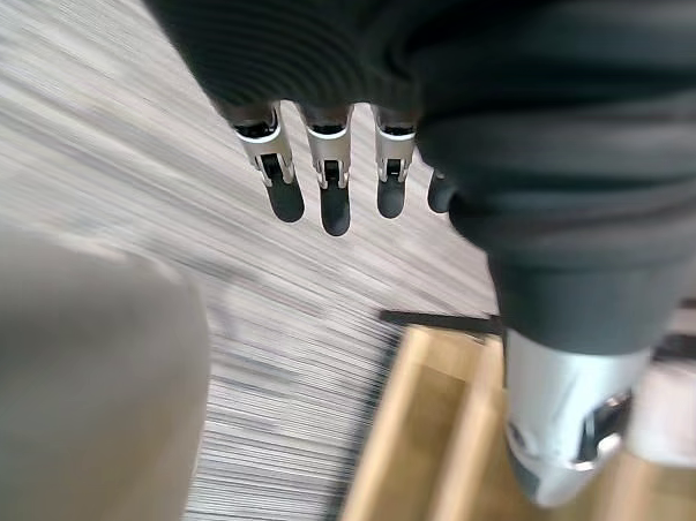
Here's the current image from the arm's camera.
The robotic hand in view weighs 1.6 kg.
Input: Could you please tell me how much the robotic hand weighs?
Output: The robotic hand weighs 1.6 kg.
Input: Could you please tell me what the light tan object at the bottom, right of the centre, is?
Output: It is a wooden structure with raised edges, like a box or tray.
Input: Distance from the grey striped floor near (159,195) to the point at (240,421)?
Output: about 36.6 centimeters
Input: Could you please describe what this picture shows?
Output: A black and silver robotic hand reaches over a grey streaked surface, with a light wooden structure at the bottom and a blurry pale object on the left.
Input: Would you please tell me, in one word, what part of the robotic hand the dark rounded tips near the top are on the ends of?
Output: Fingers
